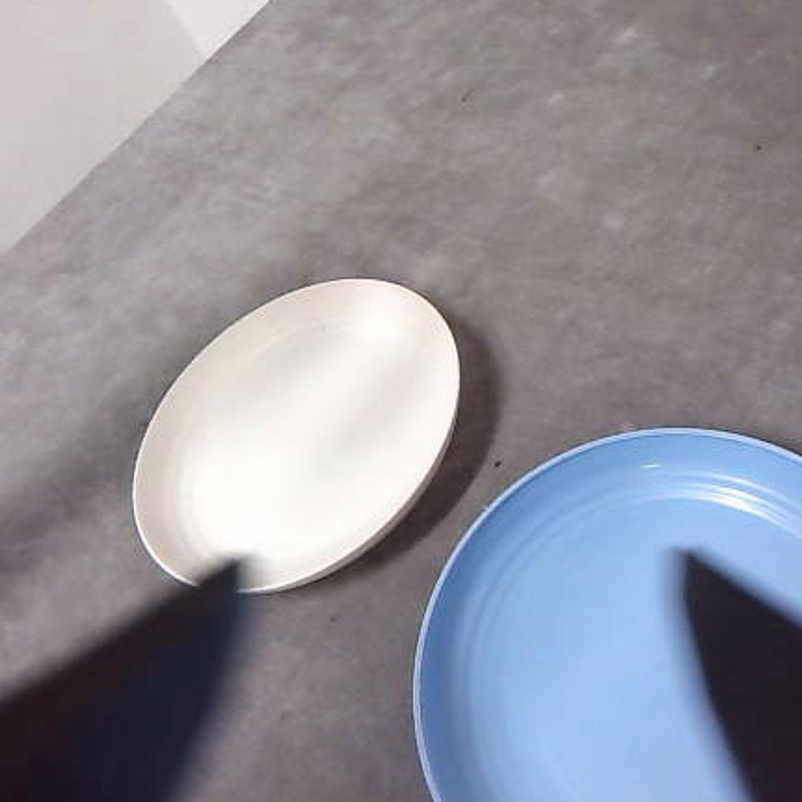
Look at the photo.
teleop check: sideways distance from claw to the blue plate near (x=562, y=704)? Reply in plain English.
Estimate: 4.1 centimeters to the right.
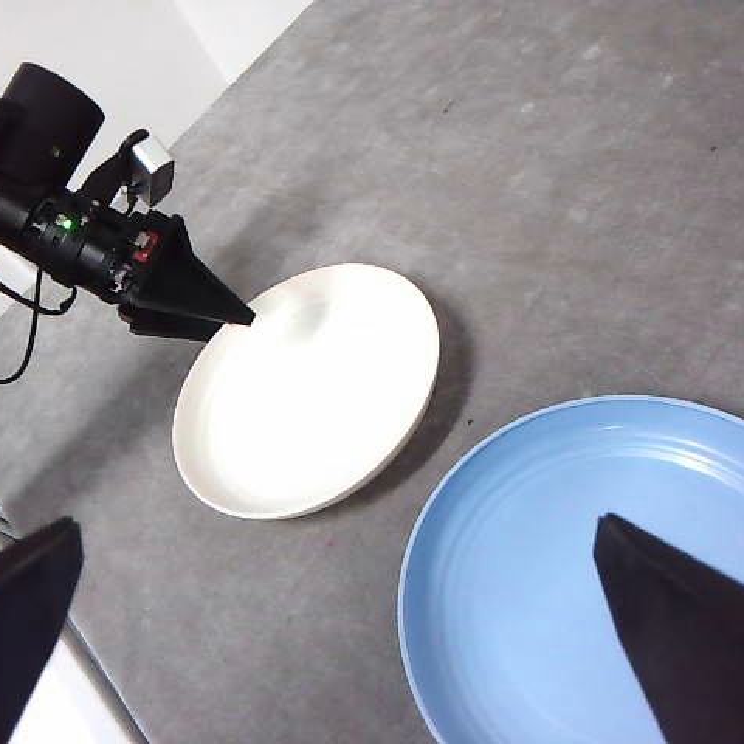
teleop check: sideways distance from claw to the blue plate near (x=513, y=657)? Reply in plain English.
Estimate: 8.1 centimeters to the right.
